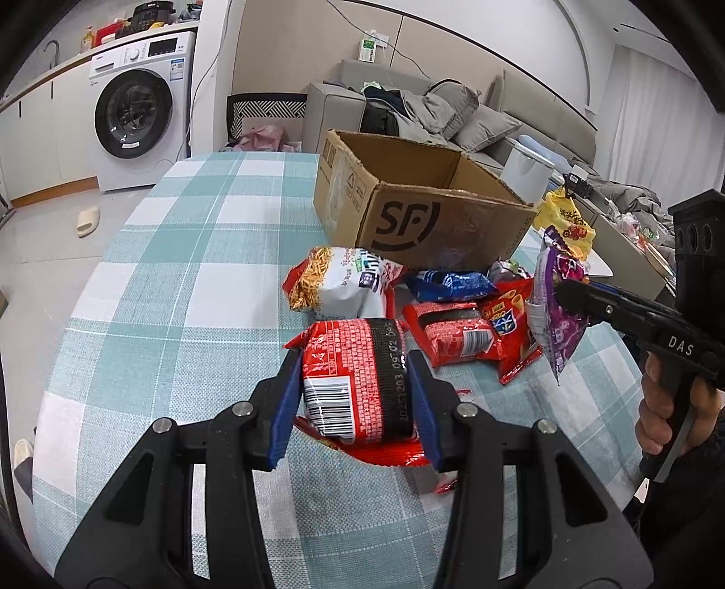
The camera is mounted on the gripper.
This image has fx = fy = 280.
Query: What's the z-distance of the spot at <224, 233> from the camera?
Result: 29.7 cm.
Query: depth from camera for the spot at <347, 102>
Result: 107.0 cm.
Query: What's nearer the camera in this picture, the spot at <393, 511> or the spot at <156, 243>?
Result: The spot at <393, 511>.
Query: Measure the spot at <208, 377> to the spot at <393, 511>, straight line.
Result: 15.6 cm.
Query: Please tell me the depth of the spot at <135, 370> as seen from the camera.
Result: 15.6 cm.
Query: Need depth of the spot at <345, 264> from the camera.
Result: 22.1 cm.
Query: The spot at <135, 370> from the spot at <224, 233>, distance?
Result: 18.9 cm.
